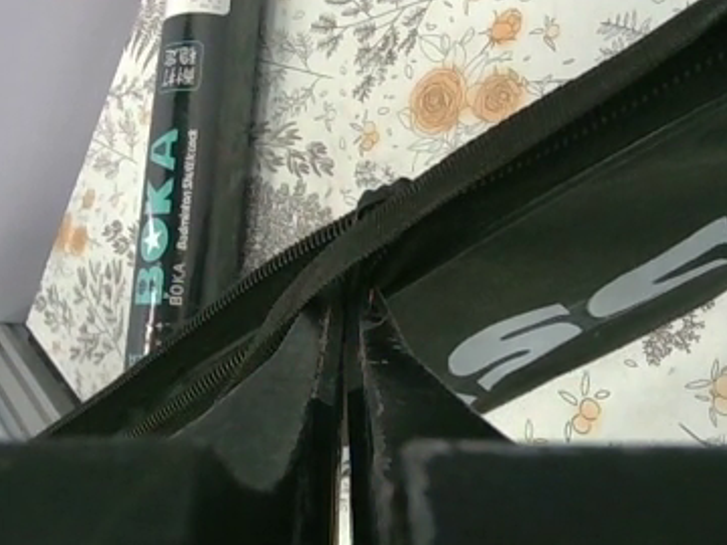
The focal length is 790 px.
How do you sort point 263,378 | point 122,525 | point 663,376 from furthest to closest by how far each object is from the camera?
1. point 663,376
2. point 263,378
3. point 122,525

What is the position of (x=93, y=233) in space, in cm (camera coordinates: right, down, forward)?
(-23.7, -3.5, 69.0)

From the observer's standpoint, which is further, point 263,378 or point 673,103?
point 673,103

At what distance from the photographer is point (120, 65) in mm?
698

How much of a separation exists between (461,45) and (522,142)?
0.30 meters

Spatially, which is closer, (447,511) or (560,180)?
(447,511)

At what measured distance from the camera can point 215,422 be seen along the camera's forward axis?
84 millimetres

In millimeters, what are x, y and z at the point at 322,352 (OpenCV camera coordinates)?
(-6, 10, 107)

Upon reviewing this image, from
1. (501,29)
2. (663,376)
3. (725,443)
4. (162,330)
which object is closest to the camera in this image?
(725,443)

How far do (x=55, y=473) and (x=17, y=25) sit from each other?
747mm

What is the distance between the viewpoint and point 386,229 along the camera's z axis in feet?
0.48

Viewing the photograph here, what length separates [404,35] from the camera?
1.524 feet

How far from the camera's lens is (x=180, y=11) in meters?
0.52

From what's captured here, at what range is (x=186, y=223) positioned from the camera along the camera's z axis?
1.638 feet

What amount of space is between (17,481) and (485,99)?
16.01 inches

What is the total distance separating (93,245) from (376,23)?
34.4cm

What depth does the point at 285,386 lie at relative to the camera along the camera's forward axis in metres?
0.10

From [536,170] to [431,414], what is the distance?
0.09 m

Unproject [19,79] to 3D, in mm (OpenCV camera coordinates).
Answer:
(-314, -176, 702)

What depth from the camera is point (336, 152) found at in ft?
1.61

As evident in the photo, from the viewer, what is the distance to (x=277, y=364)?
10.3 centimetres

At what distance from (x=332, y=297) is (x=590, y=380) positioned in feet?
0.84
